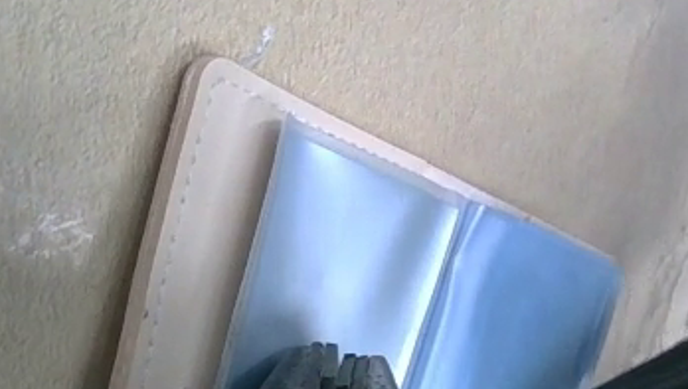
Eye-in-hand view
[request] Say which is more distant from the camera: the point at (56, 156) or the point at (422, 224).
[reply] the point at (422, 224)
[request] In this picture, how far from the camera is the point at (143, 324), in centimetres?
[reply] 12.8 centimetres
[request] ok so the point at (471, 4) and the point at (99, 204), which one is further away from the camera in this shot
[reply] the point at (471, 4)
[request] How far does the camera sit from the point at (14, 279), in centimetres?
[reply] 11.1 centimetres
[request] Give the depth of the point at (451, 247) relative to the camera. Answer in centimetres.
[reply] 17.8 centimetres
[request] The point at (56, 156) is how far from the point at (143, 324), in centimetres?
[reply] 3.0 centimetres
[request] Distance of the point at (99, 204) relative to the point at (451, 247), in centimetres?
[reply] 8.2 centimetres
